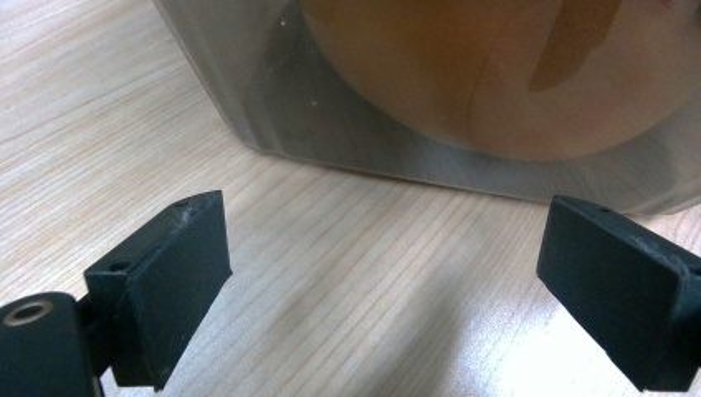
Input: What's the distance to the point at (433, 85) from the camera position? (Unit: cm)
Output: About 8.6 centimetres.
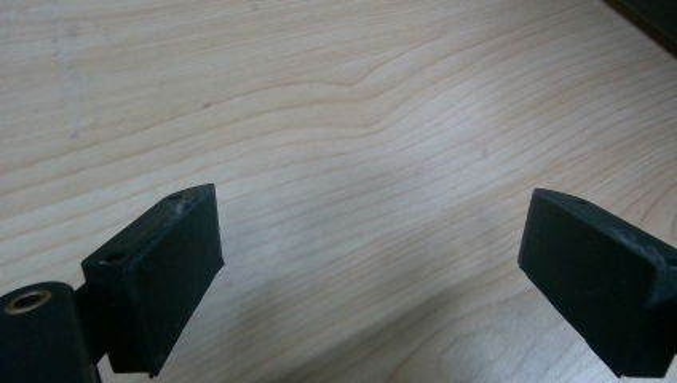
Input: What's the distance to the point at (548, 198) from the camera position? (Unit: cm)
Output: About 8.4 centimetres.
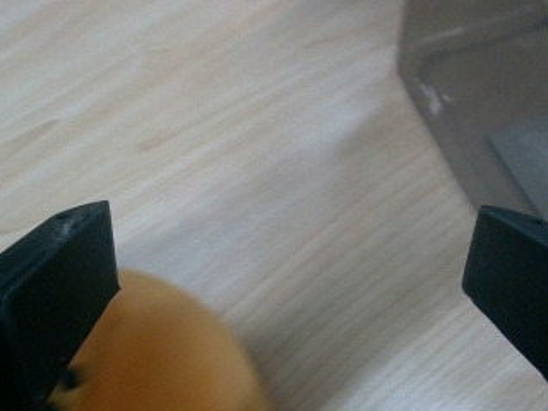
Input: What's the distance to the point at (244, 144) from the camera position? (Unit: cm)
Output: About 20.8 centimetres.
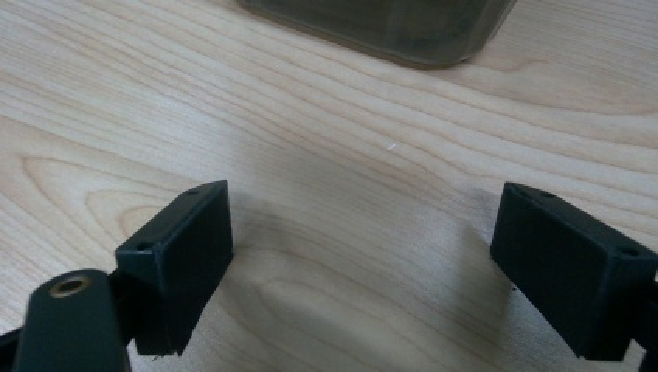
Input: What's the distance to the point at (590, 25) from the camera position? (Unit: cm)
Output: About 14.8 centimetres.
